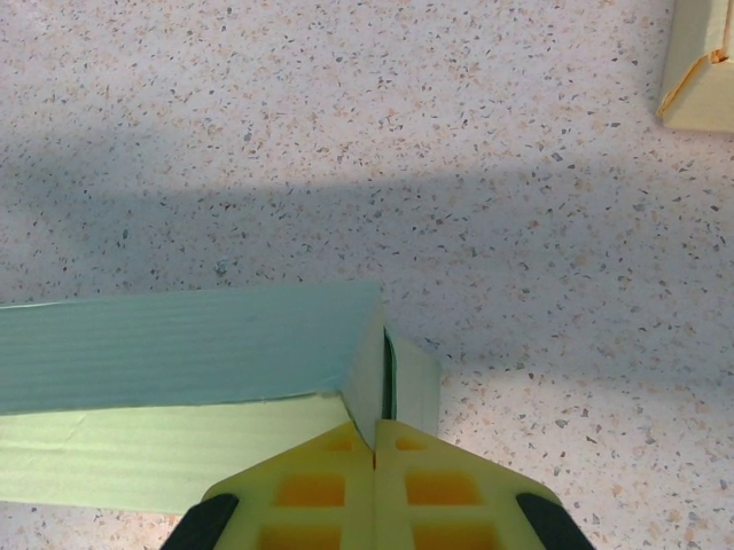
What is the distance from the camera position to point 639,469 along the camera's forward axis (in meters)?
0.168

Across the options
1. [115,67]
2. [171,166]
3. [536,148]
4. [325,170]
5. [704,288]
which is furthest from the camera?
[115,67]

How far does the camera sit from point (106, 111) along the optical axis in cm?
26.4

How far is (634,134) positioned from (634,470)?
13.8cm

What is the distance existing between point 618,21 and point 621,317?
0.137 meters

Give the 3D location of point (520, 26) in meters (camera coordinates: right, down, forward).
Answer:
(0.073, -0.122, 0.215)

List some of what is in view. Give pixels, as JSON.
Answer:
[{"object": "box", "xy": [184, 344]}]

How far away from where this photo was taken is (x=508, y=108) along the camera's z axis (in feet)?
0.682

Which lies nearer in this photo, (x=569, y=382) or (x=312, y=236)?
(x=569, y=382)

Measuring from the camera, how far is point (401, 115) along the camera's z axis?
220mm

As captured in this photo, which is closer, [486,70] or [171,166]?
[486,70]

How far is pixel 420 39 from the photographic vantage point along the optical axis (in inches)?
8.88

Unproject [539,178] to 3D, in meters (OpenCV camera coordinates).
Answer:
(0.076, -0.045, 0.198)

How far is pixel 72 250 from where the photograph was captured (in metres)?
0.249

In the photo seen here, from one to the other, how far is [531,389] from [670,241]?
0.271 ft

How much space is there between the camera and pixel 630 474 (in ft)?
0.551

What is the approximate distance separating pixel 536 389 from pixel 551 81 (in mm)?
139

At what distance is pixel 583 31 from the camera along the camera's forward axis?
20.7cm
